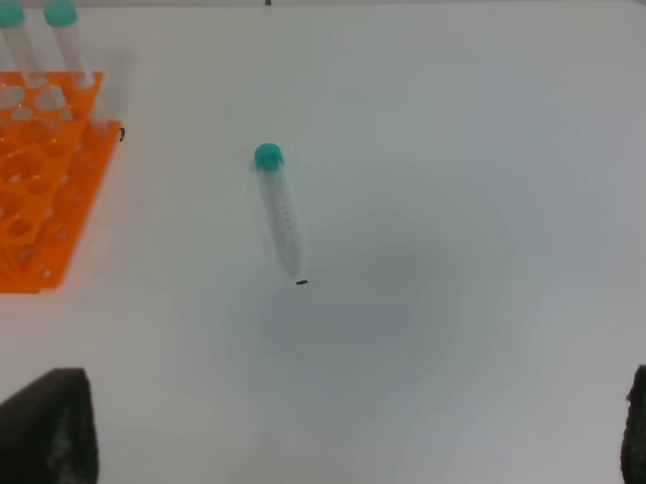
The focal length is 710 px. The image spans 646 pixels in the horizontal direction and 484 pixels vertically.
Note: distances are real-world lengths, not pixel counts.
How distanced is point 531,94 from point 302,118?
19.4cm

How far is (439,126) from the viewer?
0.571m

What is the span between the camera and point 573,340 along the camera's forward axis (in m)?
0.438

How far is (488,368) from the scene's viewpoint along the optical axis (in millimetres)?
426

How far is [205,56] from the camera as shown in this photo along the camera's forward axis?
63.9 centimetres

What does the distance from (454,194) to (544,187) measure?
6.7 cm

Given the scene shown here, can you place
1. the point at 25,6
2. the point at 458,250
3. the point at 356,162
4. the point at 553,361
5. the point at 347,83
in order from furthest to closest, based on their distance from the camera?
the point at 25,6
the point at 347,83
the point at 356,162
the point at 458,250
the point at 553,361

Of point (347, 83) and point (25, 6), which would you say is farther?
point (25, 6)

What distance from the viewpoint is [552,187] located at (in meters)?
0.523

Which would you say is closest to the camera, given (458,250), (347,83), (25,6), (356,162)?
(458,250)

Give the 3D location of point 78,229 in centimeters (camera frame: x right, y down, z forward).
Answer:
(-17.0, -0.9, 50.0)

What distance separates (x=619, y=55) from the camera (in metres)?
0.627

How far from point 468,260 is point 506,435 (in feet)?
0.415

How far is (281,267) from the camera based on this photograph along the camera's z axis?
0.481 m

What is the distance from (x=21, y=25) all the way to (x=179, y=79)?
0.140 metres

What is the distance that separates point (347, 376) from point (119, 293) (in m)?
0.161

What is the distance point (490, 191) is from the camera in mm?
522

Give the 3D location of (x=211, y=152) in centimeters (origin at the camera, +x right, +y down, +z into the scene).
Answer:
(-8.7, -7.0, 55.6)

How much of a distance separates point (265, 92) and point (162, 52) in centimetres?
11.3

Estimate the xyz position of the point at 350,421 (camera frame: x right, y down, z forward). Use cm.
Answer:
(1.6, 10.3, 40.6)

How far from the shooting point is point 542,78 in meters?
0.607

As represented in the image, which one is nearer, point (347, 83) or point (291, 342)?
point (291, 342)

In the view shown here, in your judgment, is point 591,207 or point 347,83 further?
point 347,83
